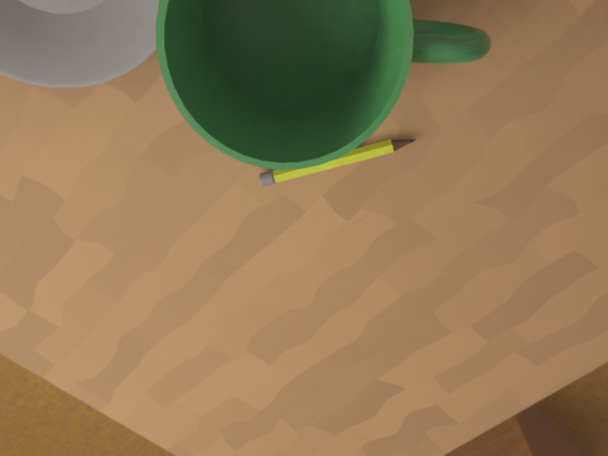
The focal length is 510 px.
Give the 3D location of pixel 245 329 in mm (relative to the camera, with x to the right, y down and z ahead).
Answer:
(-40, 69, 342)

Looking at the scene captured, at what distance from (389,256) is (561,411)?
1544 mm

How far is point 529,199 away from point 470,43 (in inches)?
5.24

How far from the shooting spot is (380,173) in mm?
285

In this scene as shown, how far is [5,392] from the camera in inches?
61.81

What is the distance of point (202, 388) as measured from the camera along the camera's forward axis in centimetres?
37.1

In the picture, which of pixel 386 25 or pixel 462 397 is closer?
pixel 386 25

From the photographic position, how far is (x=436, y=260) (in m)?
0.313

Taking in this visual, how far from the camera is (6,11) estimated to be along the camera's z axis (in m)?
0.237

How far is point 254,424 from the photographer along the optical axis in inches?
15.32

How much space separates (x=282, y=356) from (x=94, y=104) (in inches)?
8.01

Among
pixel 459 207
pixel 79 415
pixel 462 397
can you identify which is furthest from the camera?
pixel 79 415

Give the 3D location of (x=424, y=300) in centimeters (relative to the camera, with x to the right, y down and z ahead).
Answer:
(7.7, 4.7, 32.8)

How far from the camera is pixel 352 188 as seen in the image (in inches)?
11.42

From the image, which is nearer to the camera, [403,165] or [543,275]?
[403,165]

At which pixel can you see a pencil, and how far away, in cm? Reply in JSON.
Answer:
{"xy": [344, 161], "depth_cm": 27.4}

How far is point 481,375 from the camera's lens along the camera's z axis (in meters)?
0.360

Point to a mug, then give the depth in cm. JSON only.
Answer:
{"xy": [296, 71], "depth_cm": 25.4}

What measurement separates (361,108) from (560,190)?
0.143 meters
